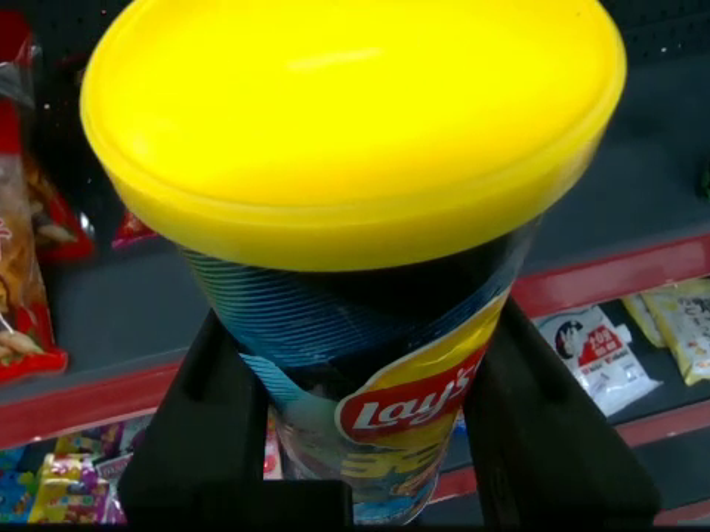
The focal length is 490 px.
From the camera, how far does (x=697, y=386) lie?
766mm

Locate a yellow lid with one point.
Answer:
(352, 133)

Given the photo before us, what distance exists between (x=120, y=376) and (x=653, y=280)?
0.450 m

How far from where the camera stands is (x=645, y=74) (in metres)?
0.626

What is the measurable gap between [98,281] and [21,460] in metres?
0.490

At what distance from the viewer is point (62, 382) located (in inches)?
14.51

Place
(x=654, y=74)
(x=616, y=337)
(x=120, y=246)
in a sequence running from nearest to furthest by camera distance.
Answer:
(x=120, y=246) → (x=654, y=74) → (x=616, y=337)

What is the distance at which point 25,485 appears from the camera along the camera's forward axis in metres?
0.701

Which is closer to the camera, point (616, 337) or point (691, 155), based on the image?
point (691, 155)

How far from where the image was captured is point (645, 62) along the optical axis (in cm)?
64.3

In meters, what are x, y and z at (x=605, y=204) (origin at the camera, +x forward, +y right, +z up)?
(0.463, 0.234, 0.057)

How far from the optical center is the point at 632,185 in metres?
0.480

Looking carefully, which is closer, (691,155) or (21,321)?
(21,321)

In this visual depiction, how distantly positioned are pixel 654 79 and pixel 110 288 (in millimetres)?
675

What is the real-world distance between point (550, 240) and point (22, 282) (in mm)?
459

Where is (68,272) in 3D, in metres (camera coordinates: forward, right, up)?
(0.468, -0.289, -0.007)

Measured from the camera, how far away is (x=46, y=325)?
39.3 centimetres

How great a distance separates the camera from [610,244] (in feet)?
1.395
